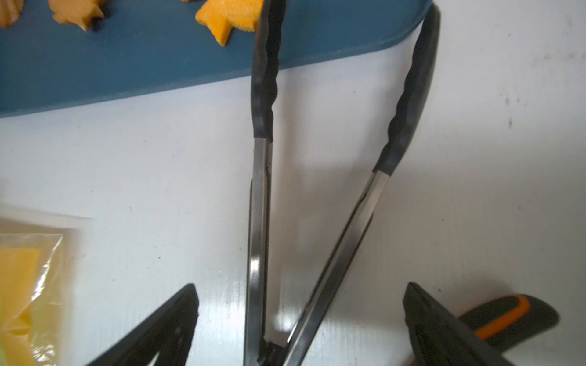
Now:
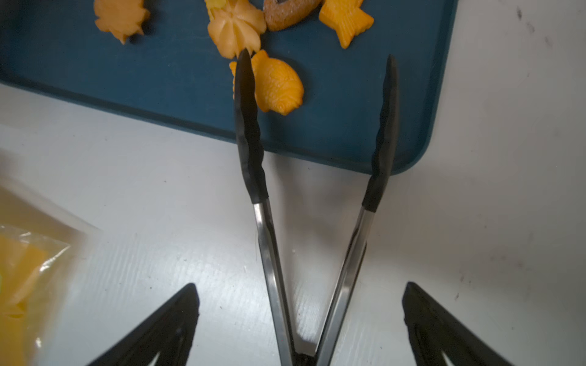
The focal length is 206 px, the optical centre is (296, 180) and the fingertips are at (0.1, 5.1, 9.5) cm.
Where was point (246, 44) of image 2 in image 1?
out of view
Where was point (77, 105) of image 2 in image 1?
[52, 111]
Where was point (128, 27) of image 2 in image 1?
[84, 9]
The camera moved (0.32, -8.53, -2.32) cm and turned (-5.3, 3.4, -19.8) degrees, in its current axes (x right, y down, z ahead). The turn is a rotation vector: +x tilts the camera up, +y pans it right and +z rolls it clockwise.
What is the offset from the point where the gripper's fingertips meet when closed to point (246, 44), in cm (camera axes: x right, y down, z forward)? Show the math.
Match in image 1: out of view, so can't triangulate
Estimated depth ~ 15.8 cm
Right of the camera ~ -3.9 cm
Down from the camera ~ -9.7 cm
From the fingertips = (right, down, depth) - fingertips = (-3.9, -9.7, 15.8) - (0.1, 5.1, 9.5) = (-4.0, -14.8, 6.3) cm
Is that point where the fingertips would close? no
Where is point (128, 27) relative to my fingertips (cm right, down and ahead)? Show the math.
Match in image 1: (84, 9)
Lens distortion: small
Without the rotation = (84, 9) rotated by (5.3, -3.4, 19.8) degrees = (120, -116)
Disparity in y = -116 - 27 = -143 px
Pixels from centre = -116 - 180 = -296 px
Depth = (focal length * move down - pixels from centre * move ahead) / disparity = (206 * (-8.53) - (-296) * (-2.32)) / (-143) = (-1757.18 - 686.72) / (-143) = -2443.9 / (-143) = 17.1 cm
Right of the camera ~ -14.2 cm
Down from the camera ~ -11.9 cm
From the fingertips = (right, down, depth) - fingertips = (-14.2, -11.9, 17.1) - (0.1, 5.1, 9.5) = (-14.3, -17.0, 7.6) cm
Is that point where the fingertips would close? no
